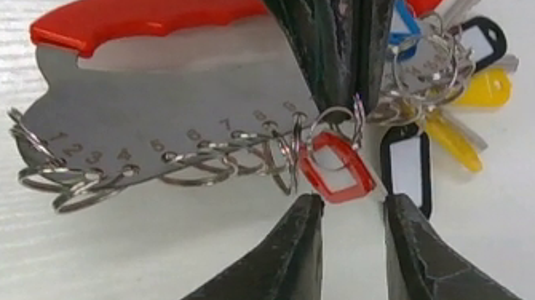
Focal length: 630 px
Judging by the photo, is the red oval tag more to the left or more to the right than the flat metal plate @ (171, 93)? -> right
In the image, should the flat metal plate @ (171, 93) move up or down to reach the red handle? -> up
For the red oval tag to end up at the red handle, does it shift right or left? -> left
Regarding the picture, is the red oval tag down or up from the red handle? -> down
